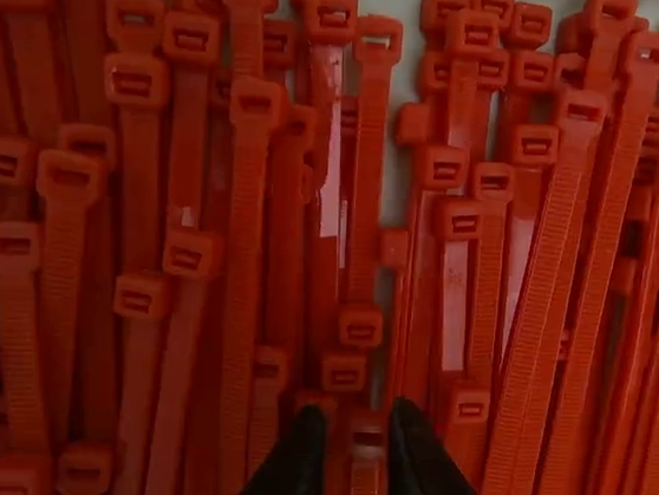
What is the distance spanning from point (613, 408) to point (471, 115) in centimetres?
7.7

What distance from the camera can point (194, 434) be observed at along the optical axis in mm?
93

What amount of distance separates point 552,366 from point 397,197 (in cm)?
5.3

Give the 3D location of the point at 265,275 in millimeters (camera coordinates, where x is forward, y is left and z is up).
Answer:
(92, 13, -6)

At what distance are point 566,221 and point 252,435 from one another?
0.079m

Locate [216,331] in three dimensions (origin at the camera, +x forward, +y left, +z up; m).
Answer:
(0.092, 0.022, -0.017)

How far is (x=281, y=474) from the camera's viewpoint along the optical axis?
70 mm

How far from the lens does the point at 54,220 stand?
82 millimetres

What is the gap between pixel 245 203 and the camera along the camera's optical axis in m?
0.085

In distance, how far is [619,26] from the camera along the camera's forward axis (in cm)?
9.4

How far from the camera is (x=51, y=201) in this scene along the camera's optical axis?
0.081 metres

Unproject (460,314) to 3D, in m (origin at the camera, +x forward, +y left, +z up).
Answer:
(0.097, -0.028, -0.014)

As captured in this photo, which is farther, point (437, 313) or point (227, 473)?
point (437, 313)

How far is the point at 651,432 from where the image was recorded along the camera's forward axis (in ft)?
0.347

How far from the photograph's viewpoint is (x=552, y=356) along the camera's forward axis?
10.2cm

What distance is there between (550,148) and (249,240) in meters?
0.063

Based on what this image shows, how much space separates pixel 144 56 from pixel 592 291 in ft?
0.339

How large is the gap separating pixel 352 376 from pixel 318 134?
0.162 feet

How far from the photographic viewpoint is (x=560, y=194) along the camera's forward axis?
0.093 meters

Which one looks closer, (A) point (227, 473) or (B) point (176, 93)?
(A) point (227, 473)
